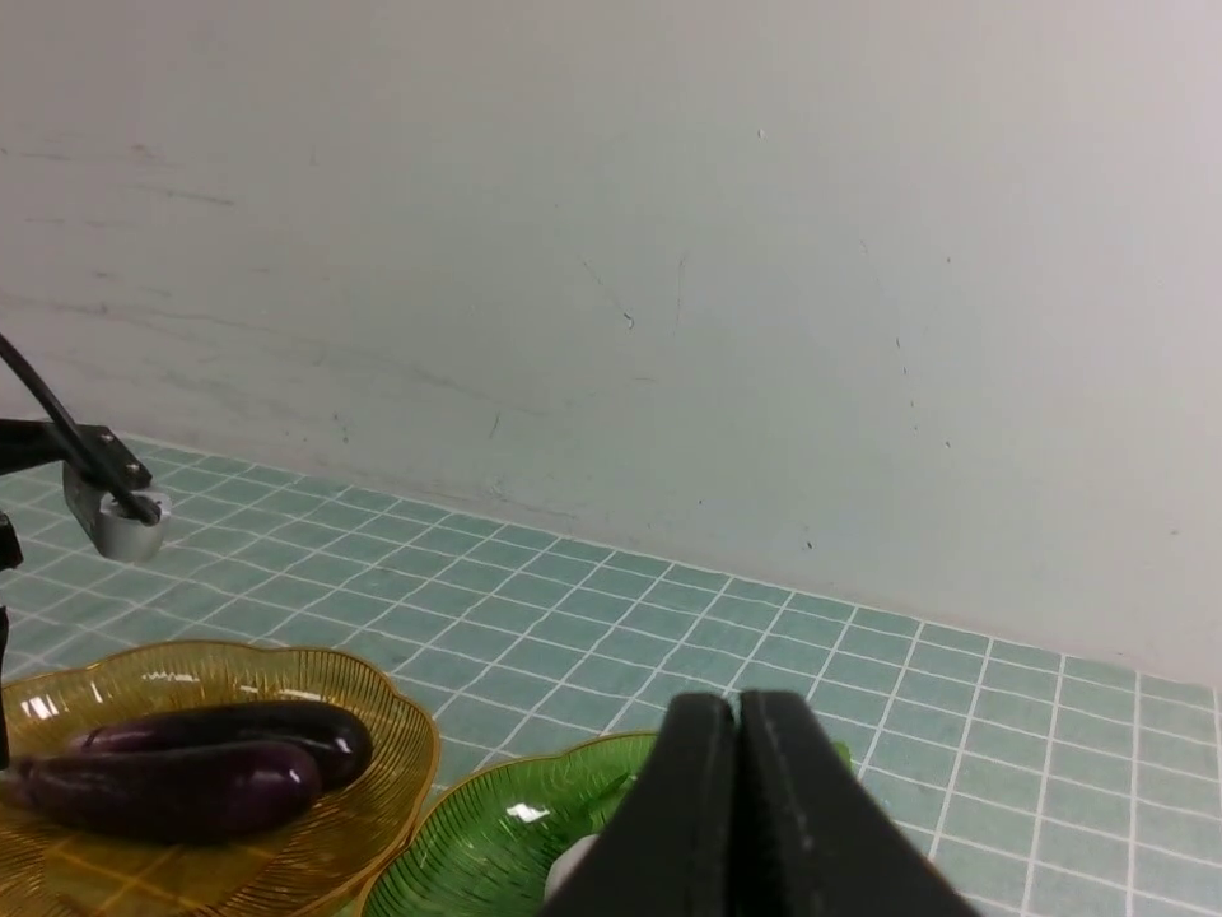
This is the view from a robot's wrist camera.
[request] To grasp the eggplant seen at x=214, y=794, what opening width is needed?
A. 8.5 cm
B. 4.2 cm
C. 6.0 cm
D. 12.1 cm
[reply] B
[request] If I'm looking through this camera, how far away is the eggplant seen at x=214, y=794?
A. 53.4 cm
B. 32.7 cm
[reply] A
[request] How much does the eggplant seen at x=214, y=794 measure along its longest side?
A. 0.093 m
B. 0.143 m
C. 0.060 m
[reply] B
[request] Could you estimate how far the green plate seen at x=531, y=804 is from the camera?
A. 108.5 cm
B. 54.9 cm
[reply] B
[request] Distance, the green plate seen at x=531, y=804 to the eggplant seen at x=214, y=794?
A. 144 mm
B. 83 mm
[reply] A
